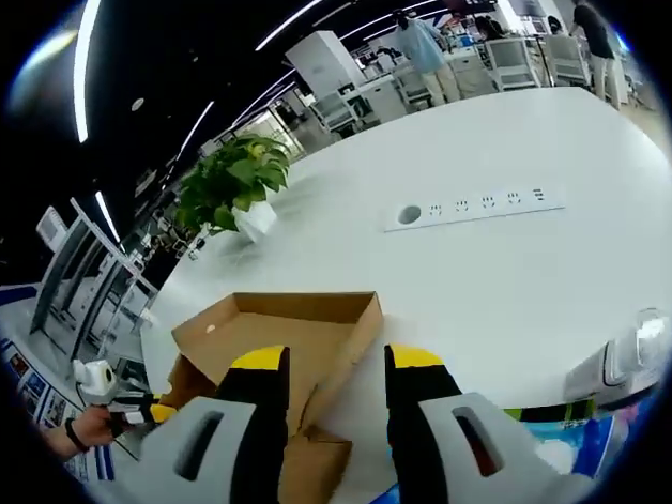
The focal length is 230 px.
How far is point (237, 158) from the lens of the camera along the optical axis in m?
0.498

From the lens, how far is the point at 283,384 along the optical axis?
7.6 centimetres

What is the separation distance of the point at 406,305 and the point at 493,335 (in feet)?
0.357

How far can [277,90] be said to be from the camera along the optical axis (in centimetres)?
464.6

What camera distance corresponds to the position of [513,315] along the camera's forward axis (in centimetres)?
16.4

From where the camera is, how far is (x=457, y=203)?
30.1 cm

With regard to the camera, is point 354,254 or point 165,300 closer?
point 354,254

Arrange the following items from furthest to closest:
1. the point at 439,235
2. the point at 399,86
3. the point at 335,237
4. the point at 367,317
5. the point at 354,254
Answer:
the point at 399,86 > the point at 335,237 > the point at 354,254 > the point at 439,235 > the point at 367,317

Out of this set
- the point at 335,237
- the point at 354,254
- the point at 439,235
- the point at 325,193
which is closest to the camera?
the point at 439,235

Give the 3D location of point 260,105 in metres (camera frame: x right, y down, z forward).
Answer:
(-2.039, -3.952, 4.927)

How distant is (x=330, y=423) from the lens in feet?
0.631

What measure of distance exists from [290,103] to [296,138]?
1149 millimetres

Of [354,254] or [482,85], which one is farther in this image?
[482,85]

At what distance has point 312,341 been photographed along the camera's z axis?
10.16 inches

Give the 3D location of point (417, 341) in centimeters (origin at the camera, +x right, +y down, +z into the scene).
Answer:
(8.5, 9.3, 21.0)

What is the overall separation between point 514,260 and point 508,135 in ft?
1.074

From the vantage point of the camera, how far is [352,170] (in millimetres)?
591

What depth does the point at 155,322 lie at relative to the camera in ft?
2.764

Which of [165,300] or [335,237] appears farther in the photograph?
[165,300]

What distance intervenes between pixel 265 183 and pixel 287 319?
382 millimetres

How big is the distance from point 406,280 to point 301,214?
38.4 cm

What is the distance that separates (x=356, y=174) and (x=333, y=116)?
8.777 feet

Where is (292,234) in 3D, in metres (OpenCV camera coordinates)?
(-0.103, -0.041, 0.530)
